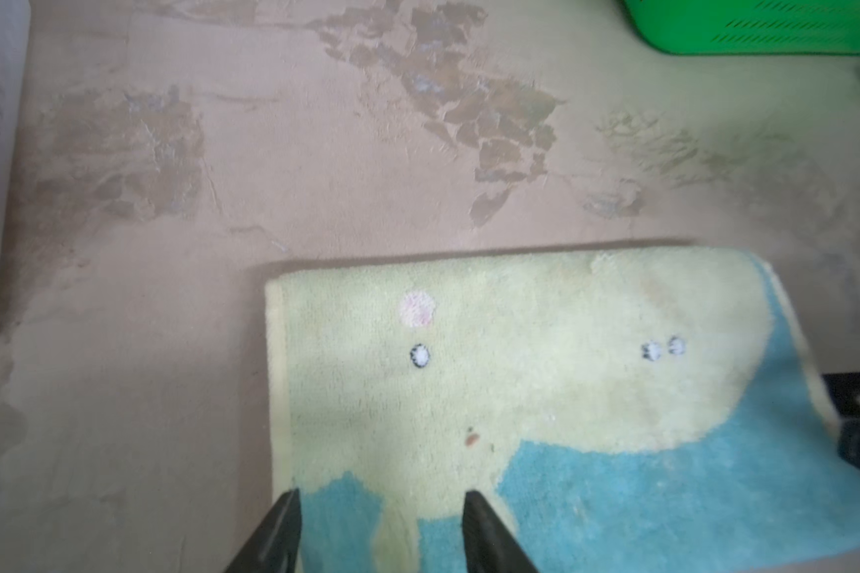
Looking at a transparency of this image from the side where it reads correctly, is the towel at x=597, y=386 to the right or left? right
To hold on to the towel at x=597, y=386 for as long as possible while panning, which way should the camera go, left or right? right
